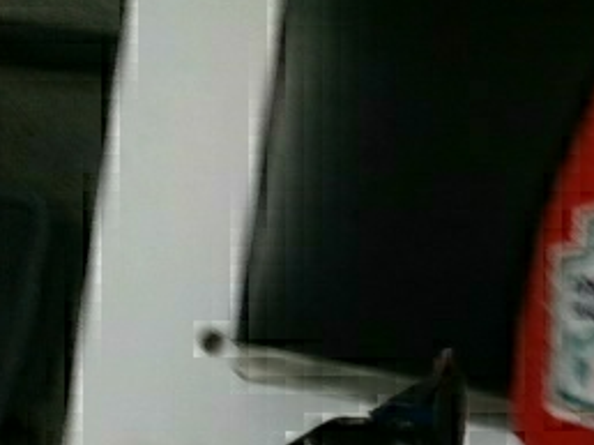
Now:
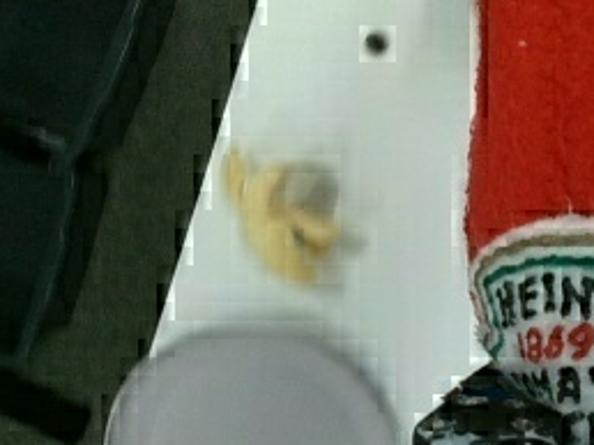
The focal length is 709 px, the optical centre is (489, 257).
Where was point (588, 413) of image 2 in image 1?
moved
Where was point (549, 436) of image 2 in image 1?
on the gripper
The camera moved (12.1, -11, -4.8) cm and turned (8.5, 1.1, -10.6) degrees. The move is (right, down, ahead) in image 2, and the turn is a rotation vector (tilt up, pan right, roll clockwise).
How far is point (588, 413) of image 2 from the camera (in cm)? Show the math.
In image 1: it moved, so can't triangulate
Depth ≈ 13.1 cm
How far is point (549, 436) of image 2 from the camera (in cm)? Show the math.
In image 1: it moves with the camera, so can't triangulate
Depth ≈ 11.9 cm
